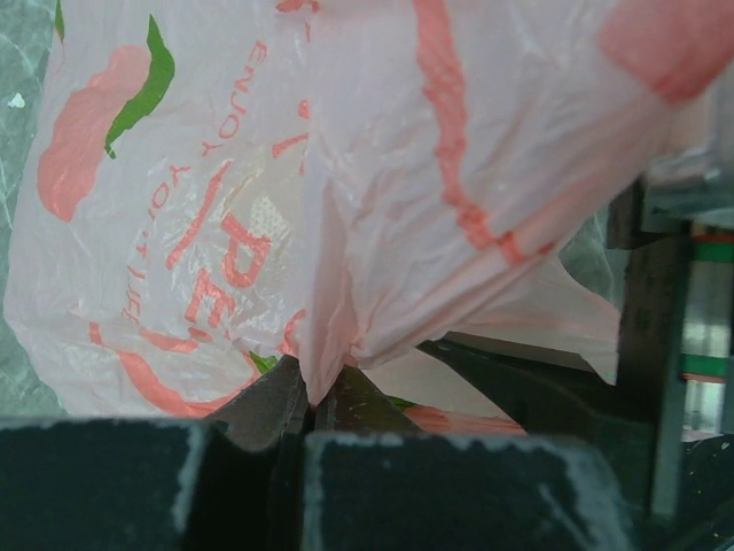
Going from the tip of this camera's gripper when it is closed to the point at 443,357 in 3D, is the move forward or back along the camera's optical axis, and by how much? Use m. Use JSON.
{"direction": "forward", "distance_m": 0.028}

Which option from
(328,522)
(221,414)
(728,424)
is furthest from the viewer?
(728,424)

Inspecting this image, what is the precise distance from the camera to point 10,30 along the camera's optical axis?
0.333m

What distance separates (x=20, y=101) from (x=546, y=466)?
414 mm

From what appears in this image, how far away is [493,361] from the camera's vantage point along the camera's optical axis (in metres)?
0.158

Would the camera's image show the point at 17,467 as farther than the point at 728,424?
No

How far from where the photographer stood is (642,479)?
10.7cm

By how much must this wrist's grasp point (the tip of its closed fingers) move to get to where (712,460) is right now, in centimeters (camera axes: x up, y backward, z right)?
(-8.8, -14.1, 21.1)

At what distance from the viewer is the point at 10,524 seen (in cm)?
2.9

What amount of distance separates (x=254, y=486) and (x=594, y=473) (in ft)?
0.096

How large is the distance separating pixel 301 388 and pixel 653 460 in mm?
76

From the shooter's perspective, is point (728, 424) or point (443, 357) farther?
point (443, 357)

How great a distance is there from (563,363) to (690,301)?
0.174ft

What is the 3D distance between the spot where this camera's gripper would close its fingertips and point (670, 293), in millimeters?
89

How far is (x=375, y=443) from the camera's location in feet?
0.110

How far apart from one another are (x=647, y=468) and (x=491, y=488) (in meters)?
0.095

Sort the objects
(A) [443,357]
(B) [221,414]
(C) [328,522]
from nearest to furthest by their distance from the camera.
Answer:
(C) [328,522] < (B) [221,414] < (A) [443,357]

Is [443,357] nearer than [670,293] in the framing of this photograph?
No

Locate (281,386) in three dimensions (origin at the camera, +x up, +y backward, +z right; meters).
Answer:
(-0.021, -0.095, -0.017)

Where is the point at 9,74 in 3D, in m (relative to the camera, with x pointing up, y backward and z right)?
(0.141, -0.333, -0.250)

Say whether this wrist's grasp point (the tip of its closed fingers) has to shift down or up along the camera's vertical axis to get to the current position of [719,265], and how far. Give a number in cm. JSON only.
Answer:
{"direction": "up", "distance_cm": 2.0}

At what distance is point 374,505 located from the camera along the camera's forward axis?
0.101 feet

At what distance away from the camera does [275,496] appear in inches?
1.97

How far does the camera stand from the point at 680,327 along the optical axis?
10.8 centimetres

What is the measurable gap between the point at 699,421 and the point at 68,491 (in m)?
0.117

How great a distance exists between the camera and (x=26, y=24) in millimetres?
333

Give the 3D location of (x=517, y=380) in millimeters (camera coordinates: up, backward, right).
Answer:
(-31, -148, 44)
